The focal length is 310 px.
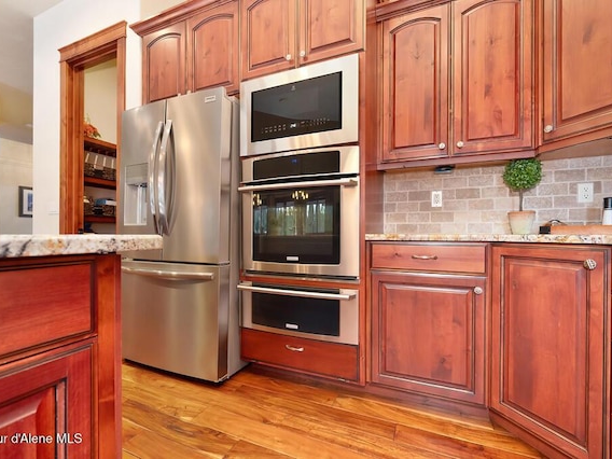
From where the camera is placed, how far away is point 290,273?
185 cm

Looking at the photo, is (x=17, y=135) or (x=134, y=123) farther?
(x=17, y=135)

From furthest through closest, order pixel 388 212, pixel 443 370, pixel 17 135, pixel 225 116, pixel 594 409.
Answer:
pixel 17 135 > pixel 388 212 > pixel 225 116 > pixel 443 370 > pixel 594 409

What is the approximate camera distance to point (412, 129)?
190 cm

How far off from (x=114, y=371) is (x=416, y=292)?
1371 millimetres

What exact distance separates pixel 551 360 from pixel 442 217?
1072 mm

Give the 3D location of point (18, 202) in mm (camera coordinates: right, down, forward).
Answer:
(-4950, -477, 5470)

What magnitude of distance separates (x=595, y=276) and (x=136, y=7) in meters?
3.40

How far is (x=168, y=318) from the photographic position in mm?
1992

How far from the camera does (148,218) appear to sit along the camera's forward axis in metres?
2.05

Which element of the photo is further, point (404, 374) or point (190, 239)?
point (190, 239)

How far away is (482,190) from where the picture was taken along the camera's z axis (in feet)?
6.53

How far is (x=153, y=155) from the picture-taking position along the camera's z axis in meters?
1.98

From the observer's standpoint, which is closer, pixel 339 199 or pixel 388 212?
pixel 339 199

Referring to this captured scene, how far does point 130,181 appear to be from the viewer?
2160 millimetres

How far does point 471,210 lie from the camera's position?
202cm

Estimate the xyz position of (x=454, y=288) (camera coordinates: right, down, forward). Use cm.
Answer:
(74, 29, 154)

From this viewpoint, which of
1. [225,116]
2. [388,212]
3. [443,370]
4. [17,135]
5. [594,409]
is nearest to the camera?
[594,409]

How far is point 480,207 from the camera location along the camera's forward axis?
1999mm

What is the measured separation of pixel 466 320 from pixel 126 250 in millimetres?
1514

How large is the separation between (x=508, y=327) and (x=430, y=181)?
1072mm

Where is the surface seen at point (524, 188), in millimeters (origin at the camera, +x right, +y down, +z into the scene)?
(1308, -249, 1822)

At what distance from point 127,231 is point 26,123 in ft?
17.6
